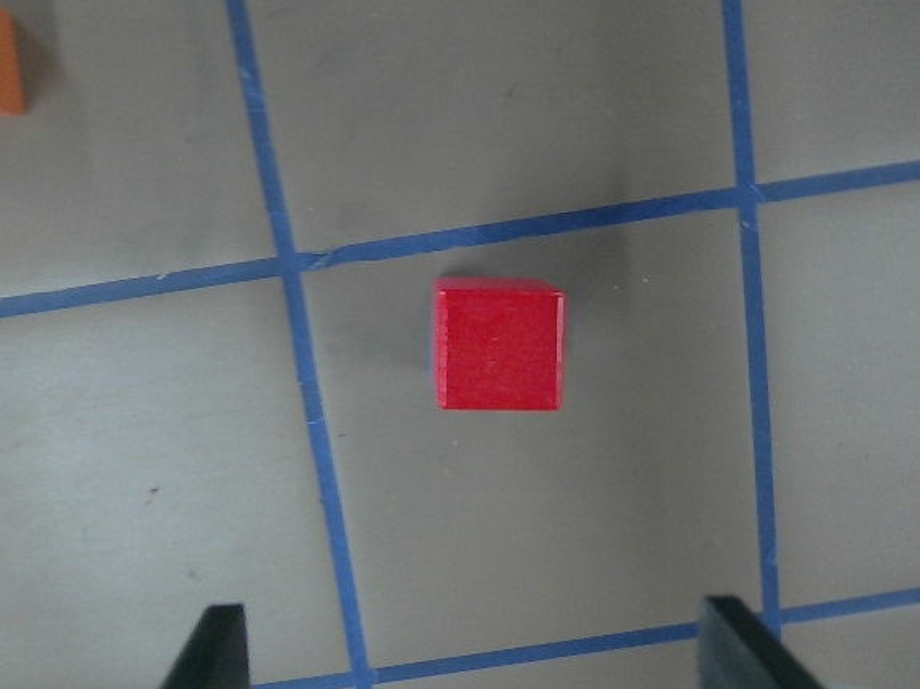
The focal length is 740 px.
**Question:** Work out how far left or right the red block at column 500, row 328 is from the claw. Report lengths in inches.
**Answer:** Looks like 1.1 in to the right.

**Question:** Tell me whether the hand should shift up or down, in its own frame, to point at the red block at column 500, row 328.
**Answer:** It's up in the gripper's frame.

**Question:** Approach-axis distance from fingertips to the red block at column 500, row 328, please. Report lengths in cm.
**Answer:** Around 18.2 cm forward.

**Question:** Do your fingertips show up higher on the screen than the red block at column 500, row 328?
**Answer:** No.

